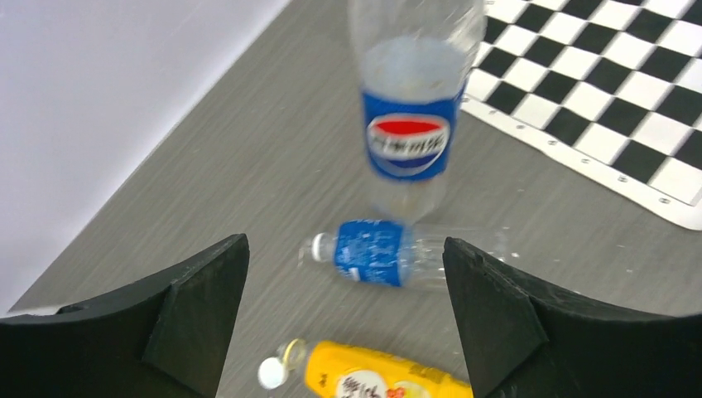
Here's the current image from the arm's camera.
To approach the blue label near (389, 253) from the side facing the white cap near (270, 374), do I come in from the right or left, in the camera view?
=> left
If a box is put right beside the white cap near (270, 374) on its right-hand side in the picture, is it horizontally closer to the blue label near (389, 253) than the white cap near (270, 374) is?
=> yes
